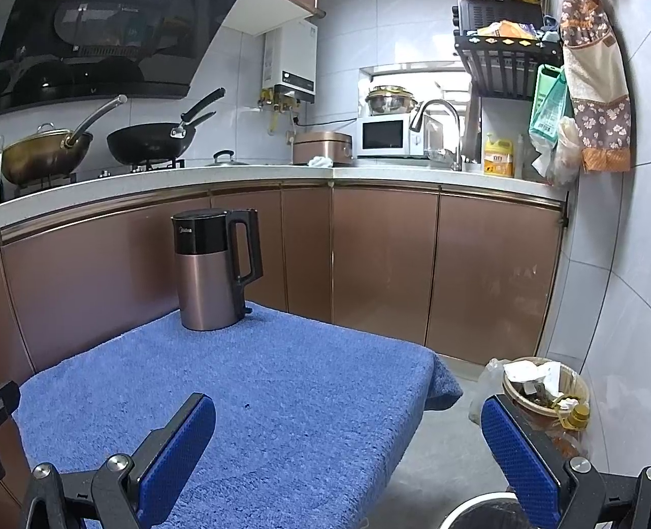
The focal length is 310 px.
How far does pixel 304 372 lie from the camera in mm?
467

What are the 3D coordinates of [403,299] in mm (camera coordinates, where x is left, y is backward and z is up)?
(-308, -1209, -135)

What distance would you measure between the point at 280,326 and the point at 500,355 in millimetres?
882

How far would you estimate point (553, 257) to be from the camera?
0.85 meters

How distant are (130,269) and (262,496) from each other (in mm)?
583

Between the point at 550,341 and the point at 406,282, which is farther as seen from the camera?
the point at 406,282

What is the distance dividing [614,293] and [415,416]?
67.8 cm

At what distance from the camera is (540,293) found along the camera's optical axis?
2.961 feet

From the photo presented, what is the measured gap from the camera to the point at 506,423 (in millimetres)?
80

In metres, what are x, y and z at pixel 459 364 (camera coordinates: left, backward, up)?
(-0.535, -1.122, -0.391)

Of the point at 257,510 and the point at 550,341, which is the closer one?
the point at 257,510

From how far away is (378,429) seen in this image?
0.34 m

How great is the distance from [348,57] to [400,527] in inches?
88.36

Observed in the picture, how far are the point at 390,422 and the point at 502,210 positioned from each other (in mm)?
869

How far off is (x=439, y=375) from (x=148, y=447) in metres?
0.53

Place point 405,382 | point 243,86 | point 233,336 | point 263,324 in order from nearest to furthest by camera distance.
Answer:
point 405,382, point 233,336, point 263,324, point 243,86

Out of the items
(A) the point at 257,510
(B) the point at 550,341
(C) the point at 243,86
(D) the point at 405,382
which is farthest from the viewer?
(C) the point at 243,86

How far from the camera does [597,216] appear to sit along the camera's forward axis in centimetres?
61.4

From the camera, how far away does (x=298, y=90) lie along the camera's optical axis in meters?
1.60

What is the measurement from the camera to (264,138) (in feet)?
5.42

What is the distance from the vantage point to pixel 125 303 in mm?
615

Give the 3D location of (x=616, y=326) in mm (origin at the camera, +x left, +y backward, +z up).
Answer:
(-715, -512, -123)

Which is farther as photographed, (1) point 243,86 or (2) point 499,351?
(1) point 243,86
